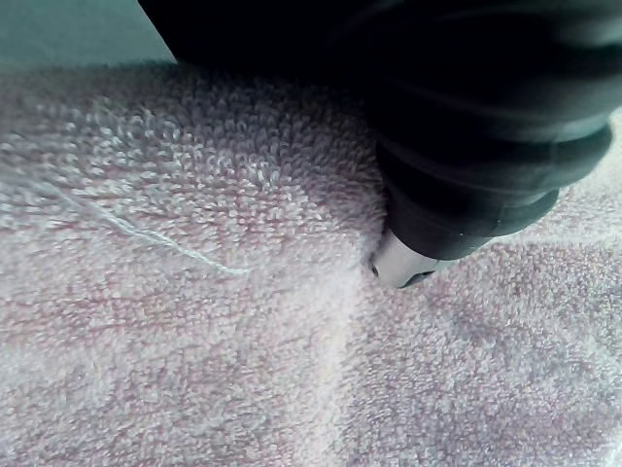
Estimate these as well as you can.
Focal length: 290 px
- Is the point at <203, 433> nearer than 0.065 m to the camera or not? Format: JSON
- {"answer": false}
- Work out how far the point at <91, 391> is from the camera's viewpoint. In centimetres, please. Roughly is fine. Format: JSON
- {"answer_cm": 8}
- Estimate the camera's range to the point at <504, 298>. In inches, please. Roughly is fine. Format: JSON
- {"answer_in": 4}
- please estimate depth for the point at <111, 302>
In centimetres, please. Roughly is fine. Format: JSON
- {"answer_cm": 7}
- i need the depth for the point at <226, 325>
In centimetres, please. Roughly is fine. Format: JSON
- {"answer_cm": 8}
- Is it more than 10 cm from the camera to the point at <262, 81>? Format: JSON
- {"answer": false}
